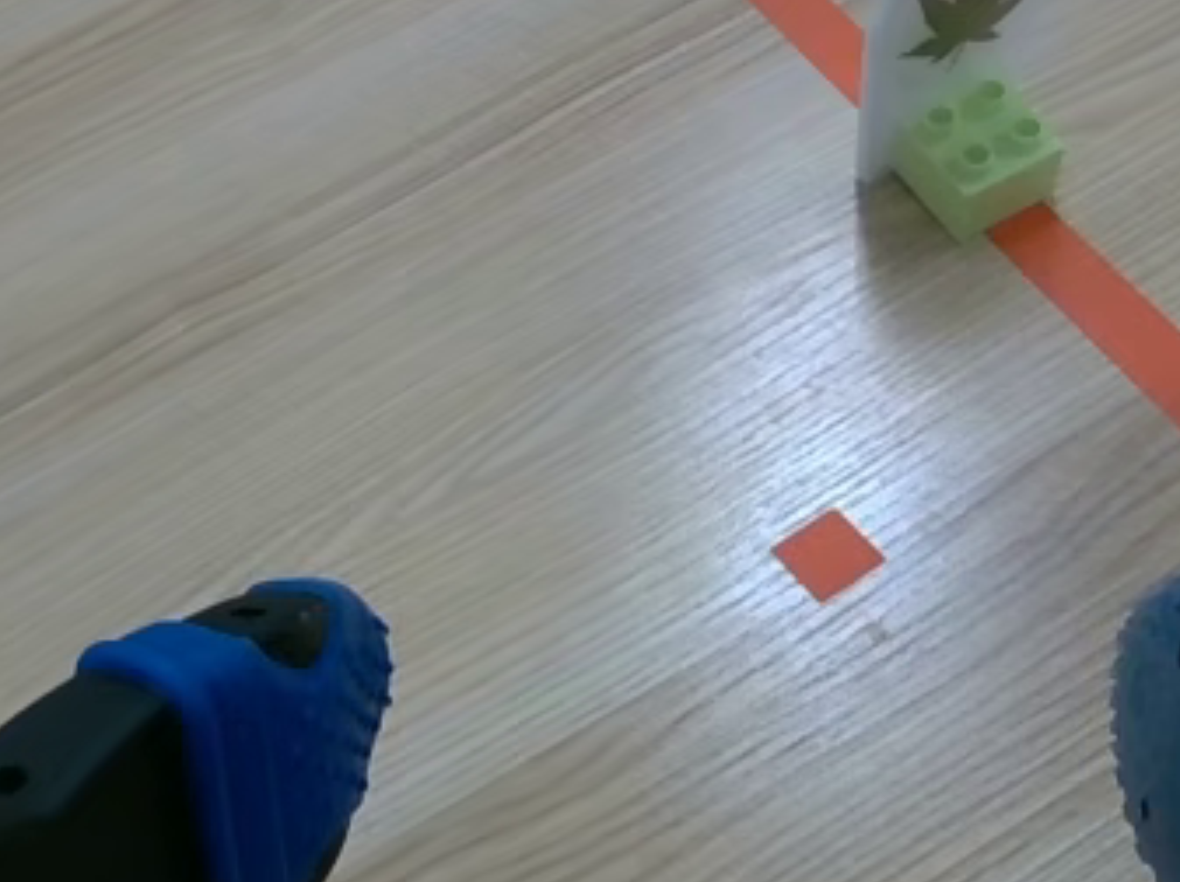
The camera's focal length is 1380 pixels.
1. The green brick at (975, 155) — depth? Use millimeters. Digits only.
360
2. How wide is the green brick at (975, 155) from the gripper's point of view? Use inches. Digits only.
1.4
